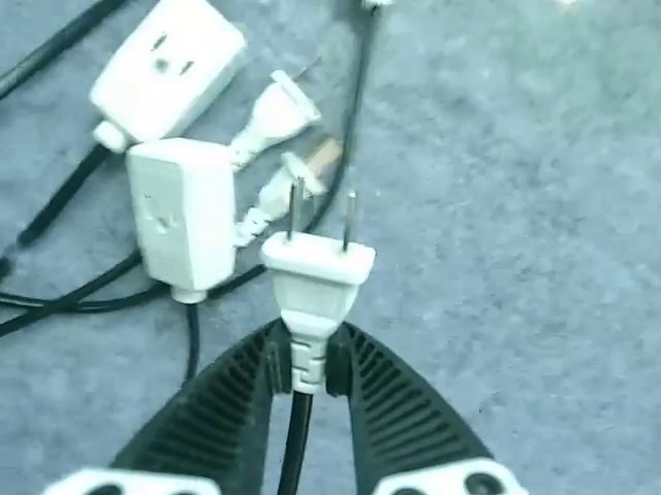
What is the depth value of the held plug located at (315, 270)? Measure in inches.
Approx. 4.4 in.
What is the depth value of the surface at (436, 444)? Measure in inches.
Approx. 3.3 in.
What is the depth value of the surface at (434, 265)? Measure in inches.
Approx. 7.6 in.
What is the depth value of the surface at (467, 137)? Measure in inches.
Approx. 7.5 in.
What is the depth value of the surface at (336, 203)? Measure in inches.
Approx. 7.3 in.
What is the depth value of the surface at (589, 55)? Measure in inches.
Approx. 7.6 in.
